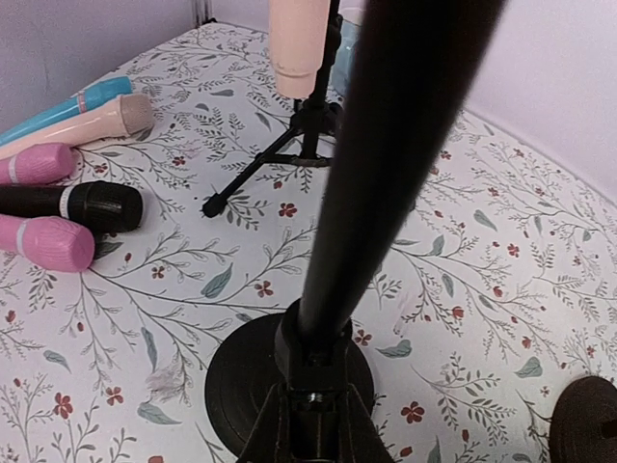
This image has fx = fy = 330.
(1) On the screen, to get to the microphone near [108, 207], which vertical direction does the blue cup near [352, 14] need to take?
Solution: Down
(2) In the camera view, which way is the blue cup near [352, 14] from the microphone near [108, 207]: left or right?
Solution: Right
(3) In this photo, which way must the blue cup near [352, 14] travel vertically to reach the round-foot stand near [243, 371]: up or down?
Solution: Down
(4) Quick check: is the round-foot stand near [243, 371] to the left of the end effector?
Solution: Yes
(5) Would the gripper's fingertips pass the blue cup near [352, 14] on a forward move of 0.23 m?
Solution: No
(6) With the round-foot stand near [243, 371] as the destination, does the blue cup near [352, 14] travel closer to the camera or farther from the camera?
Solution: Closer
